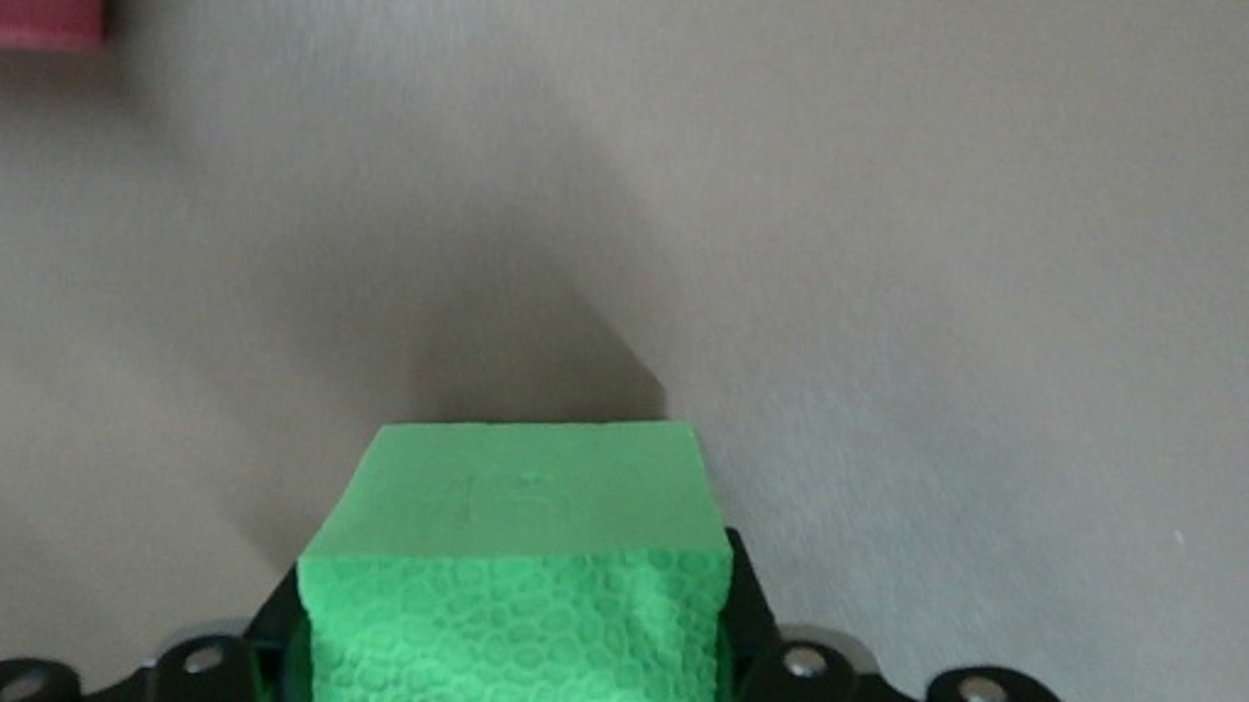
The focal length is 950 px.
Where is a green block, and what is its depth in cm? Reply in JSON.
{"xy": [516, 585], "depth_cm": 13.1}
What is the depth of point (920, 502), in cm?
20.0
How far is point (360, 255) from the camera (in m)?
0.186
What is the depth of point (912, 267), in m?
0.193
